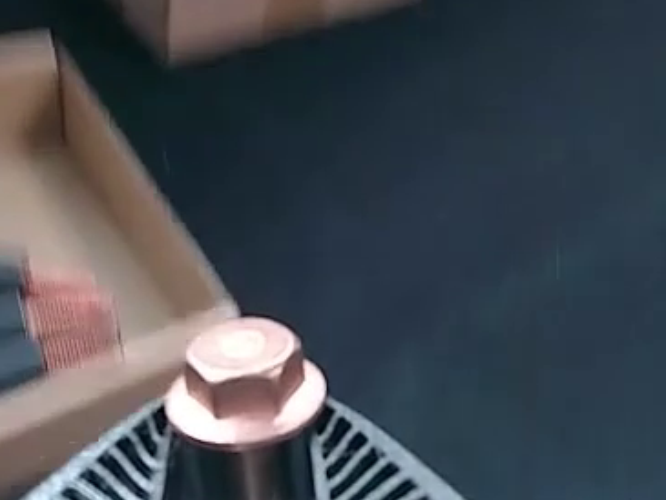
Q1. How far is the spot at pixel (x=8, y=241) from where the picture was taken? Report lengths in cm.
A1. 30.6

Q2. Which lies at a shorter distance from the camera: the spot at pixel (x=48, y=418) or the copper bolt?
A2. copper bolt

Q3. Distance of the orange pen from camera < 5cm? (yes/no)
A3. No orange pen visible.

